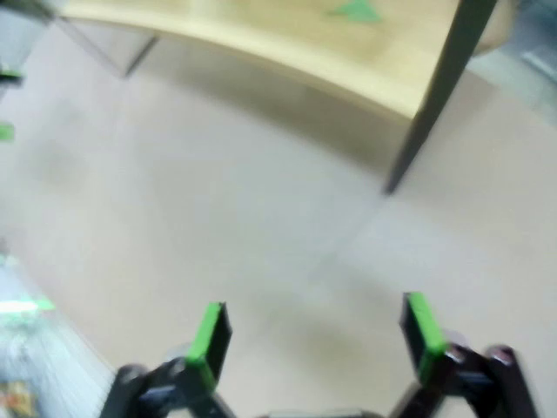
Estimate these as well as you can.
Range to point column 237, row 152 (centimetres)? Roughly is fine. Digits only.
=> 34
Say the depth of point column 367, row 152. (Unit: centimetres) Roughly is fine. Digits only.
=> 30
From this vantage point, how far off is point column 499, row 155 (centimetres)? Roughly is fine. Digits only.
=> 26
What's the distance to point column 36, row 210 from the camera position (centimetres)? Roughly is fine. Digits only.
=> 43
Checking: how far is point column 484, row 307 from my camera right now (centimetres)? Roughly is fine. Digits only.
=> 24
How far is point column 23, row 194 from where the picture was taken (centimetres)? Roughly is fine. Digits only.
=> 45
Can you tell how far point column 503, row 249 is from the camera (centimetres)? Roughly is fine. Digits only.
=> 25
